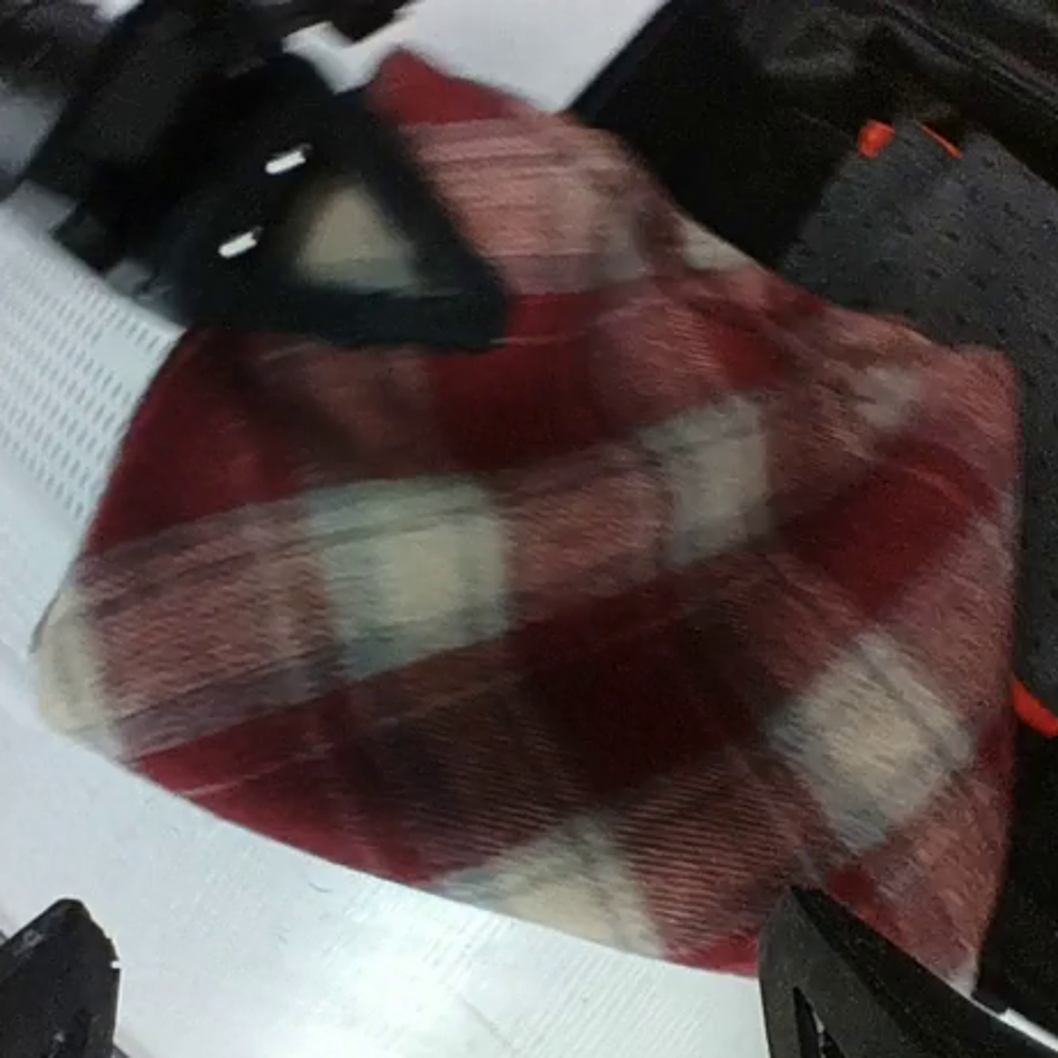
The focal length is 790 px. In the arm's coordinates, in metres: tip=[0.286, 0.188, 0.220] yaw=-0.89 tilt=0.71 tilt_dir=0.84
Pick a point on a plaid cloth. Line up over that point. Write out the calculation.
Plaid cloth: at (339, 610)
Spot straight below the gripper: (519, 807)
Error right in the picture ≈ -0.025 m
Error up in the picture ≈ 0.053 m
Picture right, in the arm's axes = (cos(yaw), sin(yaw)) = (cos(-0.89), sin(-0.89)) = (0.629, -0.777)
Picture up, in the arm's axes = (-sin(yaw), cos(yaw)) = (0.777, 0.629)
Move = error right * picture right + error up * picture up = -0.025 * (0.629, -0.777) + 0.053 * (0.777, 0.629) = (0.025, 0.053) m
Goal = tip + move = (0.286, 0.188) + (0.025, 0.053) = (0.311, 0.241) m
Distance to move = sqrt(0.025^2 + 0.053^2) = 0.059 m
Already lined up (within 0.02 m)? 0.059 >= 0.02, so no
